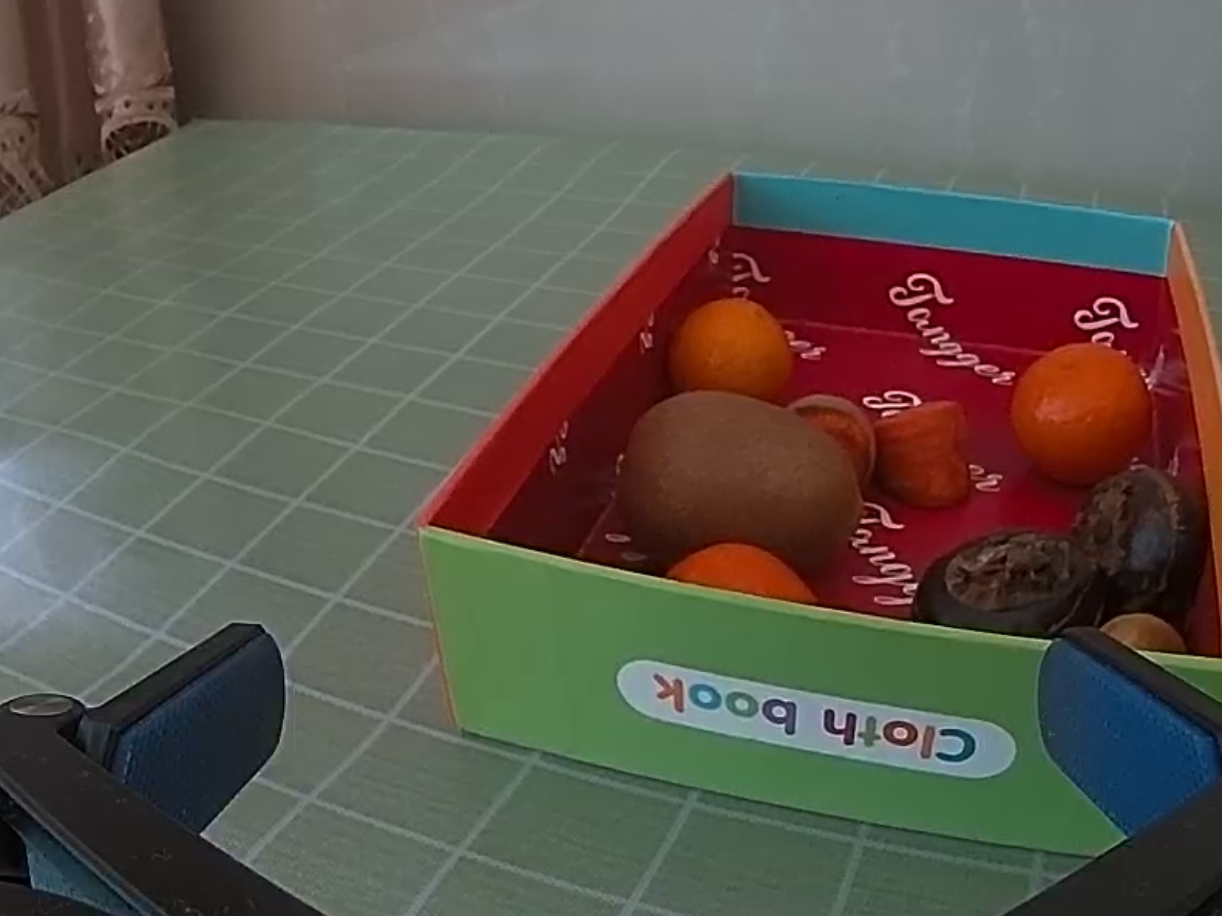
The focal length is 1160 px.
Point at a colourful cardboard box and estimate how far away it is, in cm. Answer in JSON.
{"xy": [850, 709], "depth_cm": 20.9}
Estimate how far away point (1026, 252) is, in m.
0.40
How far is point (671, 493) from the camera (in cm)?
27.7
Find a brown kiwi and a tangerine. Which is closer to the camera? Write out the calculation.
Brown kiwi: pixel (712, 465), depth: about 27.8 cm
Tangerine: pixel (1082, 410), depth: about 31.7 cm
Comparison: 27.8 < 31.7
Answer: brown kiwi
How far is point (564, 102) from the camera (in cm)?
70.0
